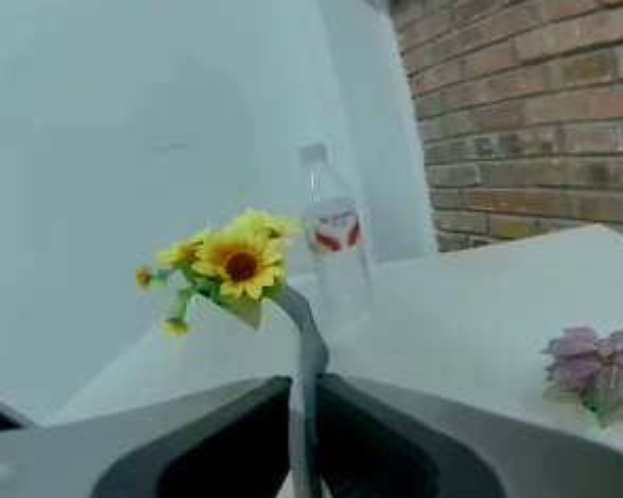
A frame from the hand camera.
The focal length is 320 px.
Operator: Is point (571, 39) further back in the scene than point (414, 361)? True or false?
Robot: true
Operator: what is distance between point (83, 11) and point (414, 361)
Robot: roughly 927mm
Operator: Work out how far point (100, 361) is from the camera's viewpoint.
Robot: roughly 664mm
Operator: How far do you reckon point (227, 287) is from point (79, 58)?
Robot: roughly 667mm
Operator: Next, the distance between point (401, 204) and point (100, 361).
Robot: roughly 830mm
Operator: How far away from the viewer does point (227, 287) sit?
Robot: roughly 322mm
